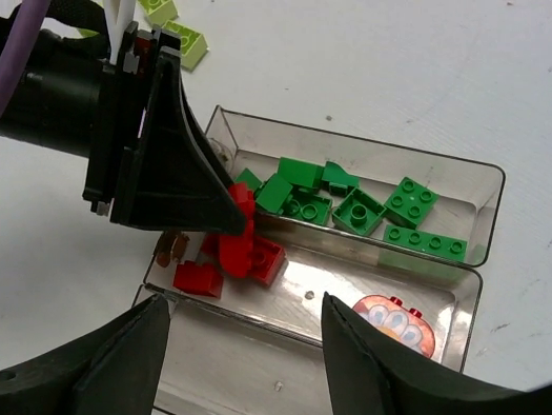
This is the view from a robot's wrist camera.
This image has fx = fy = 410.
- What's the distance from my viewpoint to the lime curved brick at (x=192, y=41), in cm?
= 42.5
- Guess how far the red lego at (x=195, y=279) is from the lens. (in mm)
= 333
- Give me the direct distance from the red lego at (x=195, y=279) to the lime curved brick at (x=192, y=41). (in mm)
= 260
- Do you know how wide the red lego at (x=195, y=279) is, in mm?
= 23
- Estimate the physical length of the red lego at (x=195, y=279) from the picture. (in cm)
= 4.0
